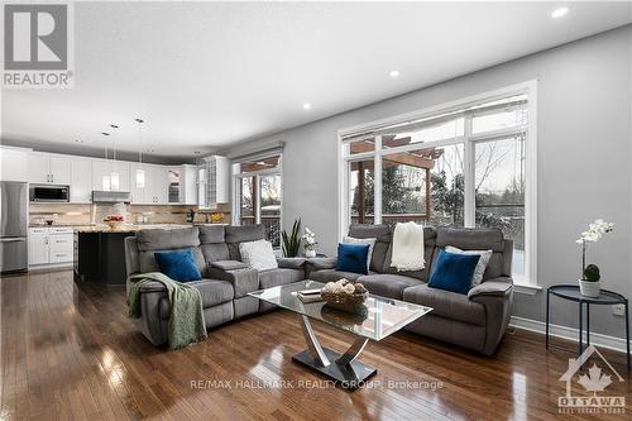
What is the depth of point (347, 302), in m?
2.273
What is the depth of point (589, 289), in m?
2.447
